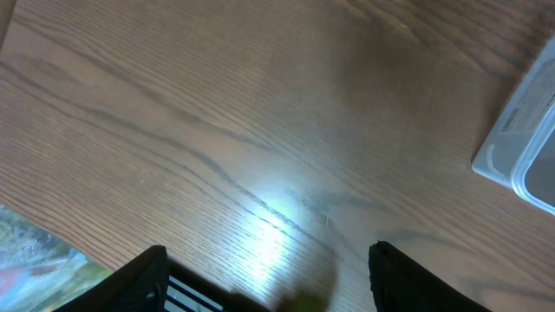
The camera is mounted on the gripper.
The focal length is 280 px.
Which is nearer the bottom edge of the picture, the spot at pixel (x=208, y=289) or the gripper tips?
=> the spot at pixel (x=208, y=289)
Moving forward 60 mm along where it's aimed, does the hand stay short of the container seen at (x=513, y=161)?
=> yes
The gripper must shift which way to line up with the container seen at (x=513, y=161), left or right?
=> right
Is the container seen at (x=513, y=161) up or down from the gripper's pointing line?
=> down
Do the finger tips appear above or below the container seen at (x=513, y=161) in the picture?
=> below
